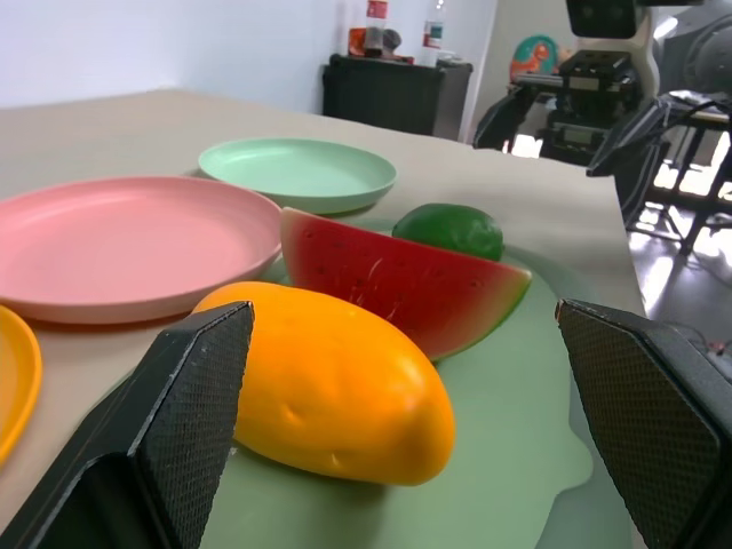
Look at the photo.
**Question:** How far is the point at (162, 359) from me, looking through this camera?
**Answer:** approx. 6.9 centimetres

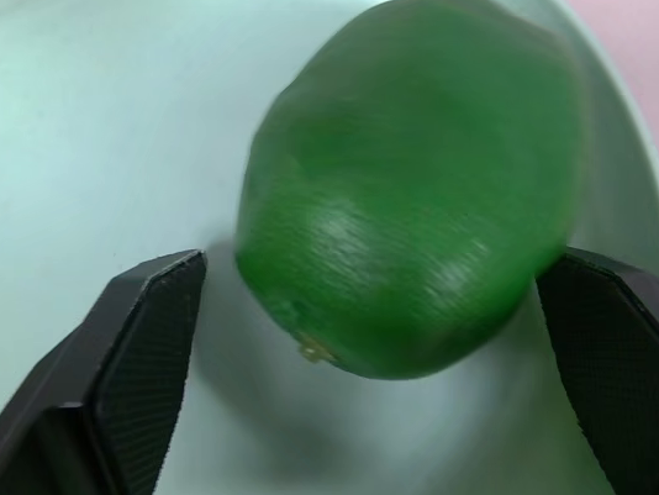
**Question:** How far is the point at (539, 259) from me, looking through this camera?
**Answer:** approx. 7.9 centimetres

